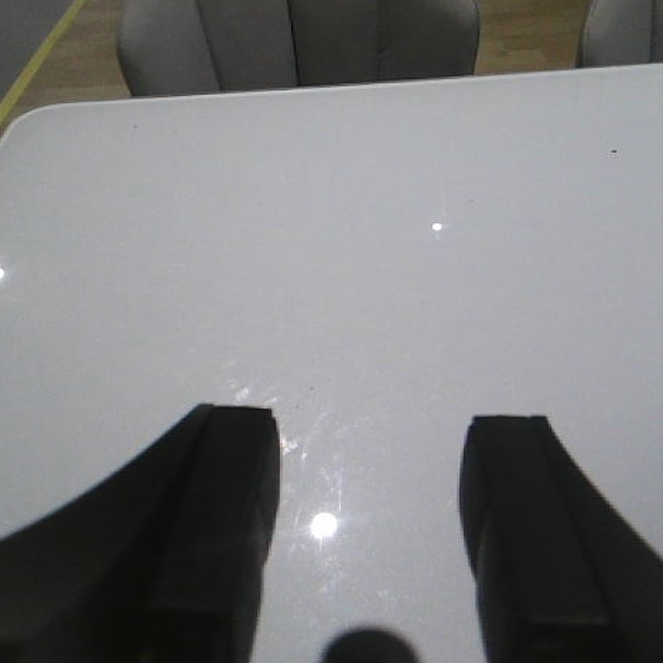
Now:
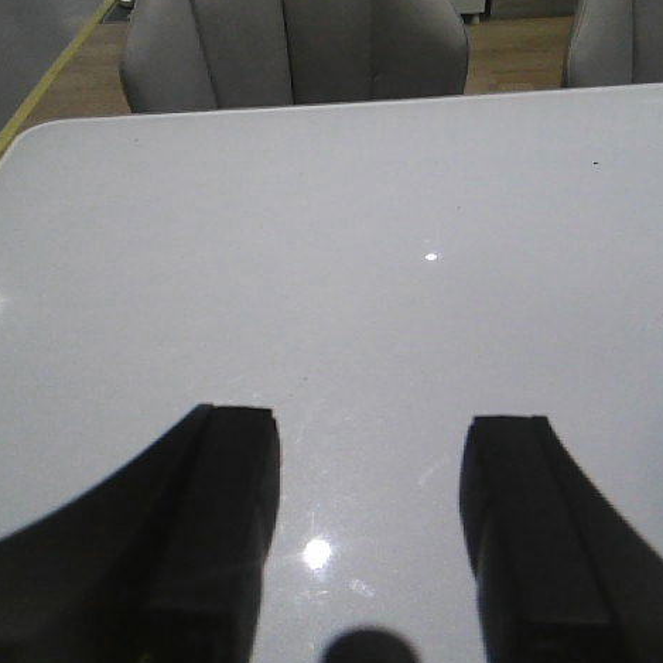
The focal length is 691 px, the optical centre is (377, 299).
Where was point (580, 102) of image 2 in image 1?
[596, 83]
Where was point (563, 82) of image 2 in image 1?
[578, 57]
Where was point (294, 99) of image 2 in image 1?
[298, 77]
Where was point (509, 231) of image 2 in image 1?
[523, 224]
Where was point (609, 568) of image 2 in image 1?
on the gripper
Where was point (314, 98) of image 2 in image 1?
[319, 74]
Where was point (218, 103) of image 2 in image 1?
[219, 82]
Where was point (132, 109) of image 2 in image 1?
[130, 90]
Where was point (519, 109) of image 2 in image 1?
[533, 90]
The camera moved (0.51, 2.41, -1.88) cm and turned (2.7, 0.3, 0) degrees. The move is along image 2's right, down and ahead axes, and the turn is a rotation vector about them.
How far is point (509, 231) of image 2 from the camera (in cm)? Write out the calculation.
In image 1: (523, 224)
Lens distortion: small
Corrected for the turn = (523, 224) rotated by (-2.7, -0.3, 0) degrees = (519, 257)
Shift in y = 257 - 231 = 26 px
Pixels from centre = 257 - 299 = -42 px
Depth = (focal length * move down - pixels from centre * move ahead) / shift = (691 * 2.41 - (-42) * (-1.88)) / 26 = (1665.31 - 78.96) / 26 = 1586.35 / 26 = 61.0 cm
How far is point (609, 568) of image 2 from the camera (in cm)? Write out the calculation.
In image 1: it moves with the camera, so can't triangulate
Depth by eye ≈ 7.8 cm
